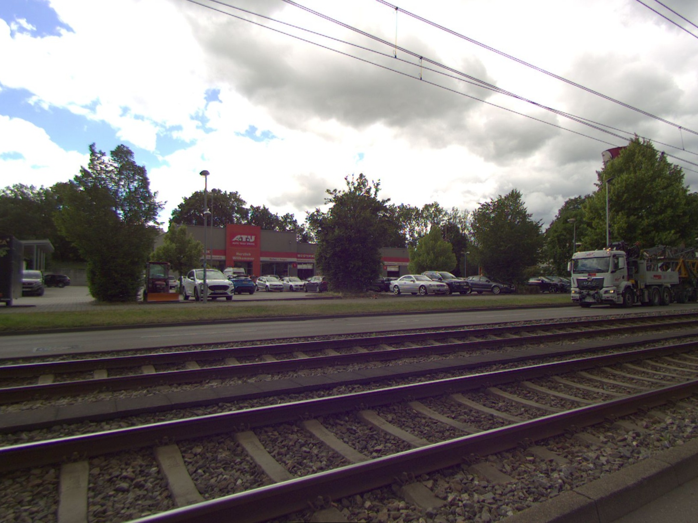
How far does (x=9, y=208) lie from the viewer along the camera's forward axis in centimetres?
7457

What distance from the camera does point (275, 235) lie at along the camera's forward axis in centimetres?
6469

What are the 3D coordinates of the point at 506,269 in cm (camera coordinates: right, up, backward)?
(1274, -65, -3526)

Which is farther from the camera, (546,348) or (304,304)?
(304,304)

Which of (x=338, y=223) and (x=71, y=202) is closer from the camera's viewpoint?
(x=71, y=202)

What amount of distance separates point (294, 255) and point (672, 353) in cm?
5983

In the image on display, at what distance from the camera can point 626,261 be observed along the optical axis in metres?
24.3

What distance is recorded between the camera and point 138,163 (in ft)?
65.4

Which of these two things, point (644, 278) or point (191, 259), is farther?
point (191, 259)

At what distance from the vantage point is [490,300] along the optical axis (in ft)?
76.4

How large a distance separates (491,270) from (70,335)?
32715 millimetres

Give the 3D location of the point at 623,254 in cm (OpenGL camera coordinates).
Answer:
(1465, 35, -2343)

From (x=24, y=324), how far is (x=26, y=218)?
80.5 metres

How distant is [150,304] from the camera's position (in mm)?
16162

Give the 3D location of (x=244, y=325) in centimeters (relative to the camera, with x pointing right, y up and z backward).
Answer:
(-310, -183, -1264)

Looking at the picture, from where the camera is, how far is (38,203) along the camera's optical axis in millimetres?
77445

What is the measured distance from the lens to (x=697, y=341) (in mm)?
9117

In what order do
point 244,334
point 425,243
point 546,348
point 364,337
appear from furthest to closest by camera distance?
1. point 425,243
2. point 244,334
3. point 364,337
4. point 546,348

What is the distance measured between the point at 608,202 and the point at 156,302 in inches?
1280

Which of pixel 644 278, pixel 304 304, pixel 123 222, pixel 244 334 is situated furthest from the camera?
pixel 644 278

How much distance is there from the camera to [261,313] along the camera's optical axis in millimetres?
15889

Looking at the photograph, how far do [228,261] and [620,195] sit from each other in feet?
153

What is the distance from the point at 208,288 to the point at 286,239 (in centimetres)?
4498
